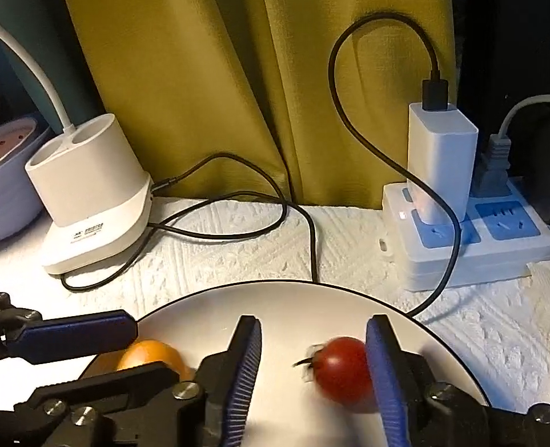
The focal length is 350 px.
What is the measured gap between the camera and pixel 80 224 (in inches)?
10.09

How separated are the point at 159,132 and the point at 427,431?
261 mm

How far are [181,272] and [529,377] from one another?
21.1cm

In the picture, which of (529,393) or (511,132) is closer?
(529,393)

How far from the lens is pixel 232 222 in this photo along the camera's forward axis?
0.257 m

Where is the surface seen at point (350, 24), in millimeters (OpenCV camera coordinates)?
(37, -106, 163)

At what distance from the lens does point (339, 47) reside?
17.2cm

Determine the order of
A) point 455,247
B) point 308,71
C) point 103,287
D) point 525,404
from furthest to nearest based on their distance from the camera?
point 103,287, point 308,71, point 455,247, point 525,404

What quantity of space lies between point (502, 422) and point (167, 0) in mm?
239

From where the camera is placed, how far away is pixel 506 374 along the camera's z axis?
0.423ft

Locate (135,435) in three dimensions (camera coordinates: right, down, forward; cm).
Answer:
(-3.5, 5.0, 6.9)

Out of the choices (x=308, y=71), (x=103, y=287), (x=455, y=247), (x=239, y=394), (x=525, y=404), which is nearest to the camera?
(x=239, y=394)

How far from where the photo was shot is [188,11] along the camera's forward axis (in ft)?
0.561

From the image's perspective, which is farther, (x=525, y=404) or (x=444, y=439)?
(x=525, y=404)

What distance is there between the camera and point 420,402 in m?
0.070

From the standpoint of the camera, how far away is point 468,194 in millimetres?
170

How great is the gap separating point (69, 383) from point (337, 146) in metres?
0.198

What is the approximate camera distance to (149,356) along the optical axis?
0.134 meters

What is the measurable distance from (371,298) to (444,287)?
0.045 m

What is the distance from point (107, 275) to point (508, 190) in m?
0.278

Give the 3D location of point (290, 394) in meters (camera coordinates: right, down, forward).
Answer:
(0.005, 0.075, 0.141)

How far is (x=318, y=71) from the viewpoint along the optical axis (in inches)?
7.52

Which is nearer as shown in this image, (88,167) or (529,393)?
(529,393)
